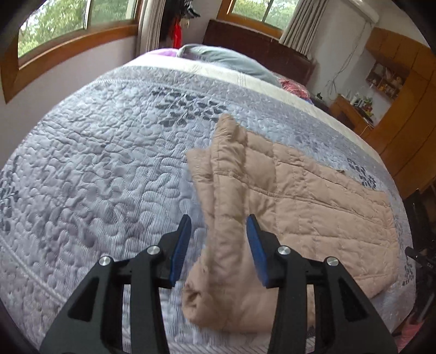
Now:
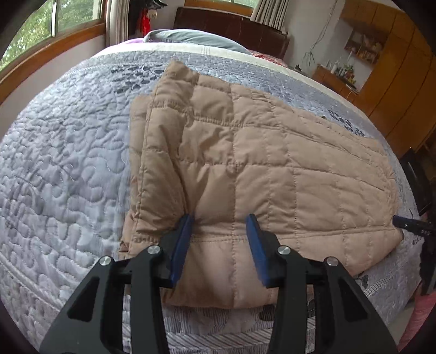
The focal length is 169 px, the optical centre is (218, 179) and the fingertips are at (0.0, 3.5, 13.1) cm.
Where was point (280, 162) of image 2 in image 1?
[307, 231]
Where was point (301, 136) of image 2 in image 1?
[323, 205]
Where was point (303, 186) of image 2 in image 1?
[320, 249]
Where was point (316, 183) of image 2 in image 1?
[328, 247]
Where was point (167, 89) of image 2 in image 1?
[230, 156]
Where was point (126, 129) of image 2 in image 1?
[179, 176]
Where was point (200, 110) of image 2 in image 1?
[253, 180]
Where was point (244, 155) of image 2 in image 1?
[284, 226]
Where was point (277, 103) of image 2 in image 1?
[309, 167]
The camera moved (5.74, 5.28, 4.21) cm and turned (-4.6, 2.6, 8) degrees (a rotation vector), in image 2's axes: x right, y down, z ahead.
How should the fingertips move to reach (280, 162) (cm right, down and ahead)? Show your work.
Same point in image 1: (307, 231)
Lens distortion: too large to triangulate
Depth by eye ≈ 14.3 cm
Right of the camera ≈ 5.5 cm
Down from the camera ≈ -1.6 cm
From the fingertips = (right, down, depth) - fingertips = (5.5, -1.6, 14.3) - (0.0, 3.5, 13.1) = (5.5, -5.1, 1.2) cm
Between the fingers? no
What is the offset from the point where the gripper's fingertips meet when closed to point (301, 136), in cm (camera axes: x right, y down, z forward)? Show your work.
Same point in image 1: (323, 205)
Lens distortion: too large to triangulate
Depth by eye ≈ 17.1 cm
Right of the camera ≈ 9.4 cm
Down from the camera ≈ -4.9 cm
From the fingertips = (right, down, depth) - fingertips = (9.4, -4.9, 17.1) - (0.0, 3.5, 13.1) = (9.4, -8.4, 4.0) cm
Between the fingers? no
